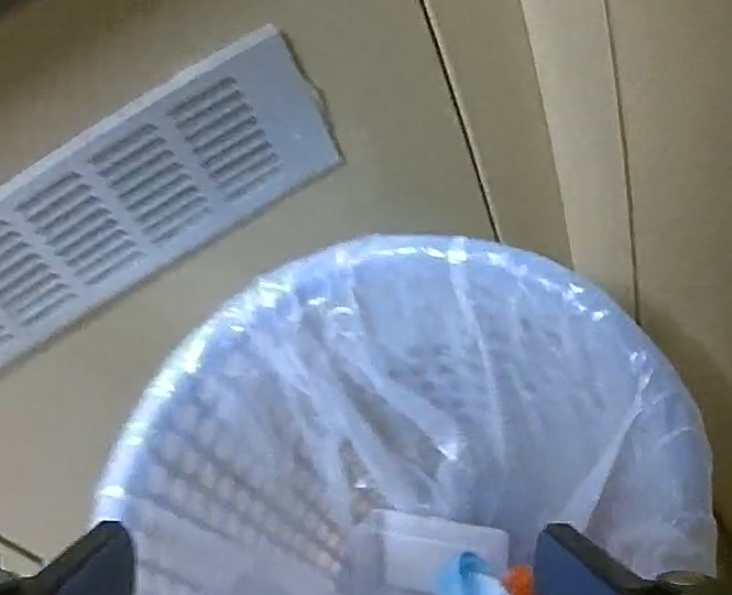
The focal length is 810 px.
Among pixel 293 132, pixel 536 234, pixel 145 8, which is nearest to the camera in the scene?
pixel 145 8

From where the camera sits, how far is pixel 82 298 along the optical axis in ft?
1.209

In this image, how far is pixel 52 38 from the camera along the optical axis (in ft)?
0.910

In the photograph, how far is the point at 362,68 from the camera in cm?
34.7

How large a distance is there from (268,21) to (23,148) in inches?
4.31

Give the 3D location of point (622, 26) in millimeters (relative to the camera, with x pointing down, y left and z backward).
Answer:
(-92, -88, -260)

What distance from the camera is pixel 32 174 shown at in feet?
1.028

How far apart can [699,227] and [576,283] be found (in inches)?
2.11

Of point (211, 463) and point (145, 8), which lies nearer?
point (145, 8)

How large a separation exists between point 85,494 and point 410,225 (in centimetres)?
25.2

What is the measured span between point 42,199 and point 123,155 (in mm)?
39

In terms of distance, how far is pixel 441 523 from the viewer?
0.445m

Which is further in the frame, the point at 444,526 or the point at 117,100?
the point at 444,526

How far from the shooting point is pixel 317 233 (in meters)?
0.403

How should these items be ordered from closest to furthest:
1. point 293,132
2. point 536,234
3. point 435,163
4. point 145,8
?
1. point 145,8
2. point 293,132
3. point 435,163
4. point 536,234

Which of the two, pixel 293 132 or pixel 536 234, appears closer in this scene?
pixel 293 132

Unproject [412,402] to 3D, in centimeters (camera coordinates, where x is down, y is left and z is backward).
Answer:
(5.3, -2.3, -41.1)

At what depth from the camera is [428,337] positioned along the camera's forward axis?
0.380 metres

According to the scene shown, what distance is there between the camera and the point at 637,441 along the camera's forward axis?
280 mm

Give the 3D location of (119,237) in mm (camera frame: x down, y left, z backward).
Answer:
(-27, 109, -354)

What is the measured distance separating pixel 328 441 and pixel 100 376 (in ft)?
0.403

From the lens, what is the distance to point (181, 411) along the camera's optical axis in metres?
0.367

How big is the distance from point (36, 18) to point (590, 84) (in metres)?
0.217
